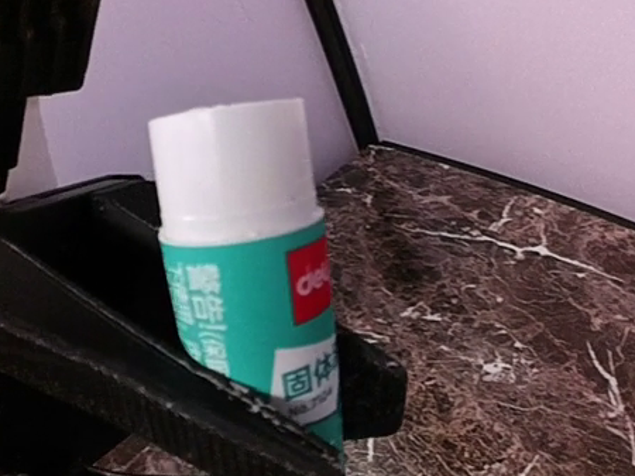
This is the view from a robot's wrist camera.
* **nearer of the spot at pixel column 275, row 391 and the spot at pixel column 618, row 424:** the spot at pixel column 275, row 391
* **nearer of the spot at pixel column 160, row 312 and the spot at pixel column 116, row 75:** the spot at pixel column 160, row 312
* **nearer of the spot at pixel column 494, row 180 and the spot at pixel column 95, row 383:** the spot at pixel column 95, row 383
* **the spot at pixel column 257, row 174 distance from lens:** 0.06 m
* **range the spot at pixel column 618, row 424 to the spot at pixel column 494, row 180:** 0.37 m
